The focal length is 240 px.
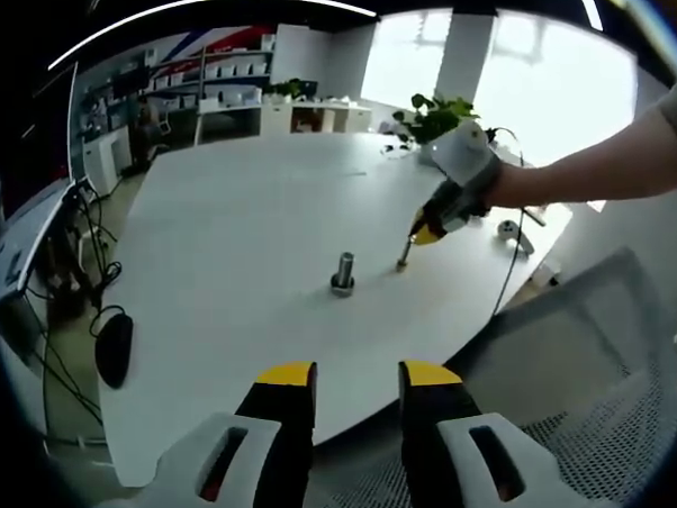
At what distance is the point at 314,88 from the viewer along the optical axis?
3.21 meters

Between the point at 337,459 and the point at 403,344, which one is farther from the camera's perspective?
the point at 403,344

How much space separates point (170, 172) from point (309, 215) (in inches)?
23.28

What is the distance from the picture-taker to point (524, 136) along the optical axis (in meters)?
1.83

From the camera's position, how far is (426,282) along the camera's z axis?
0.40 metres

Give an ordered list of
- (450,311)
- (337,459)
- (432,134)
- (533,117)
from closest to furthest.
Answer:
(337,459)
(450,311)
(432,134)
(533,117)

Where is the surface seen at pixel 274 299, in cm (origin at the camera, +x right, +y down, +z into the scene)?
(-9.2, 6.5, 33.3)

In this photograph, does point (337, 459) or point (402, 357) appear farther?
point (402, 357)

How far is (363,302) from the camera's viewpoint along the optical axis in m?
0.35

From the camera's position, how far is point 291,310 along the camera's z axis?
1.057ft

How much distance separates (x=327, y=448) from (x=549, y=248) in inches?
34.38

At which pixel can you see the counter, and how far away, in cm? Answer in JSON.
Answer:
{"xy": [226, 230], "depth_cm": 44.1}

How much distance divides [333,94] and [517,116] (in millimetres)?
3873

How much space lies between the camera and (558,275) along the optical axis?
5.008 feet

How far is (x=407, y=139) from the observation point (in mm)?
905

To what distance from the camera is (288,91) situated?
9.089 ft

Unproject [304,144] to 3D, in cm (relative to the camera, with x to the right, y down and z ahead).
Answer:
(-15.5, -47.8, 95.9)

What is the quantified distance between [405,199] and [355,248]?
294 millimetres
